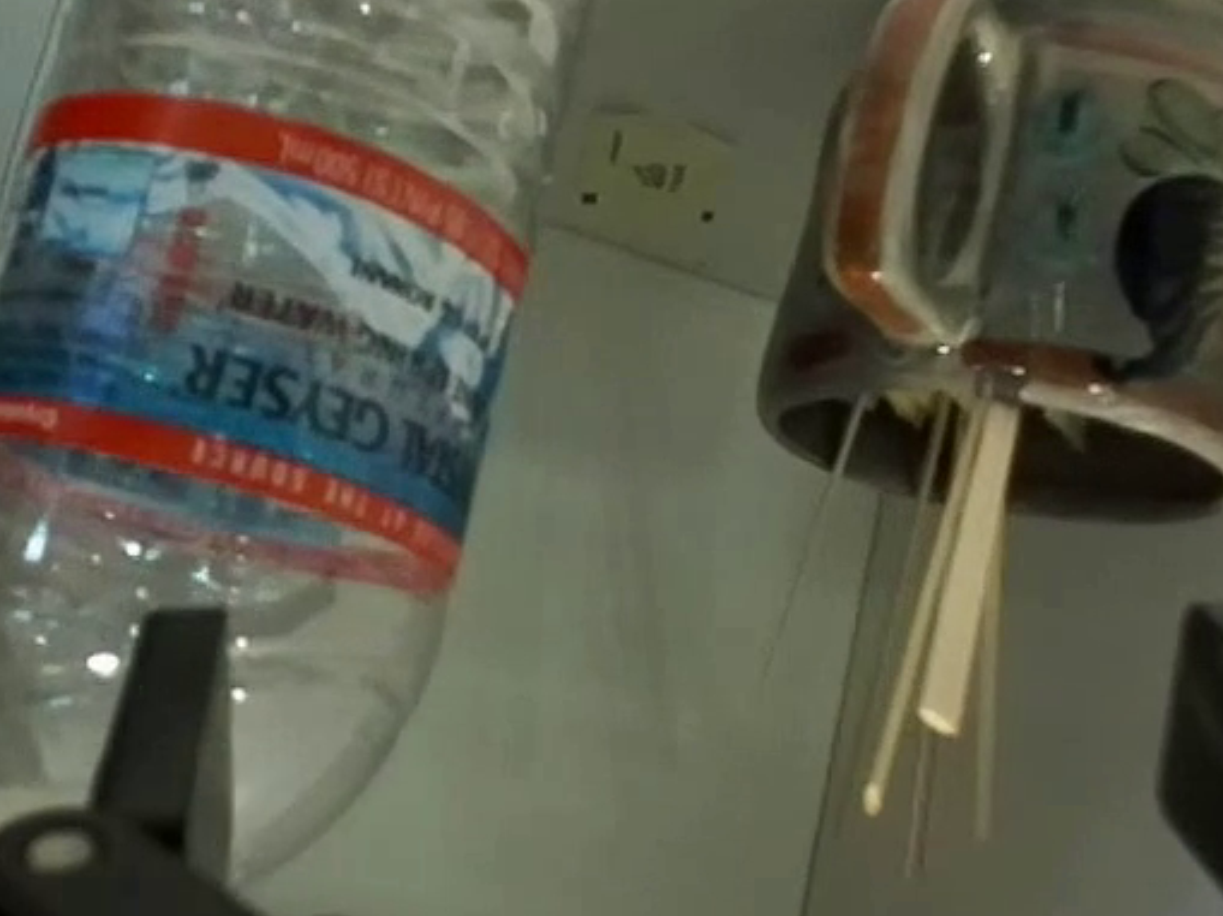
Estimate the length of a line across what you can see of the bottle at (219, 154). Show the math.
Physical size ~ 5.7 cm
Opposite edges: (42, 110), (526, 232)
Size in the image = sqrt((526 - 42)**2 + (232 - 110)**2) = 499 px
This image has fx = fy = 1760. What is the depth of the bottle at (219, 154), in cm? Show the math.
Depth = focal length * physical size / size in the image = 1760 * 5.7 / 499 = 20.1 cm
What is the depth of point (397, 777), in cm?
45.5
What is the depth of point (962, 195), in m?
0.262
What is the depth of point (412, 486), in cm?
19.2
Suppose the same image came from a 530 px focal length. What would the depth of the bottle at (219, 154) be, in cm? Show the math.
Depth = focal length * physical size / size in the image = 530 * 5.7 / 499 = 6.1 cm
